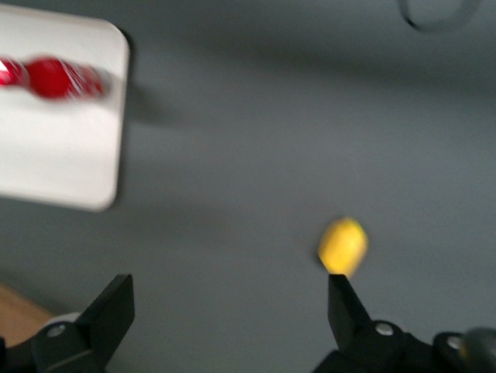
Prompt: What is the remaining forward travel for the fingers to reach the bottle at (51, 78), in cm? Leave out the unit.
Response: 21.9

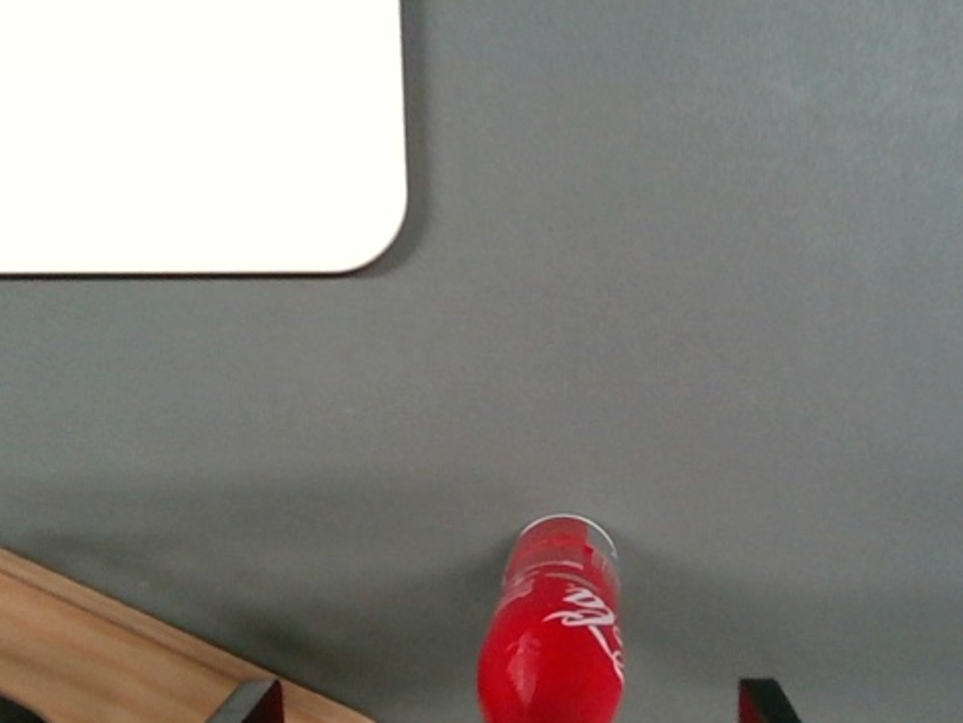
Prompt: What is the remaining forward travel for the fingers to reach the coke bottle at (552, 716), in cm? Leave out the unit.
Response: 7.8

